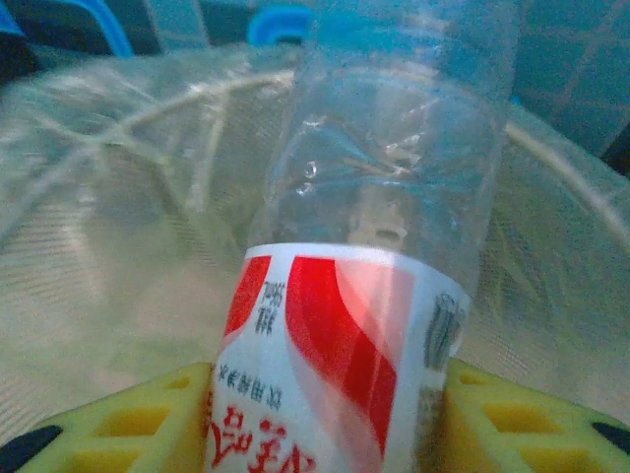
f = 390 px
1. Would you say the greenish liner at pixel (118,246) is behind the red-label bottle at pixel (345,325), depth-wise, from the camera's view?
yes
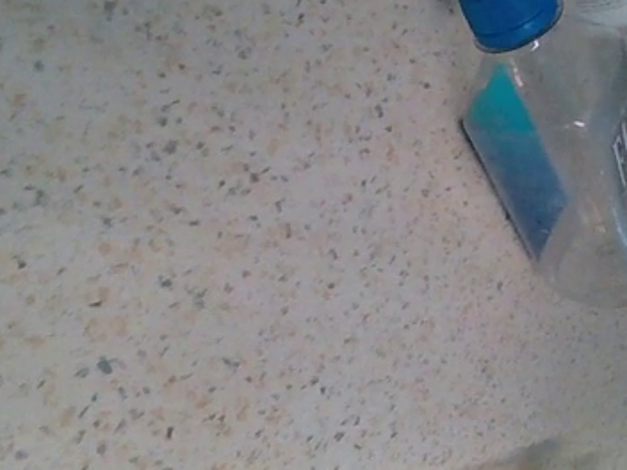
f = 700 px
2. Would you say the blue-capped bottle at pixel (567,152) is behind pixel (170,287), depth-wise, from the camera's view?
yes
